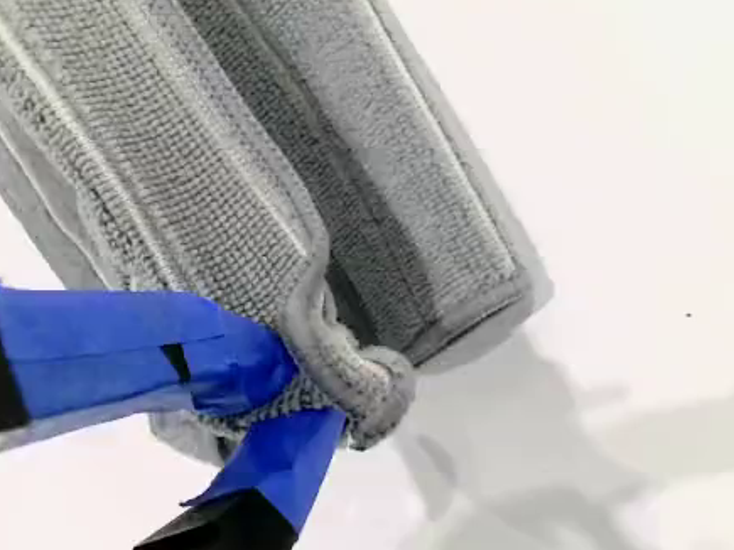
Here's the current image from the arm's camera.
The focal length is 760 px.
Q: Of the two, point (265, 505) and point (719, 505), which is closest to the camera?
A: Point (265, 505)
Q: Which one is less deep in the scene, point (171, 191) or point (579, 512)?
A: Point (171, 191)
Q: Guess how far point (454, 100) is from the lens. Report lengths in cm. Say it as you would aloud.
A: Eighteen centimetres
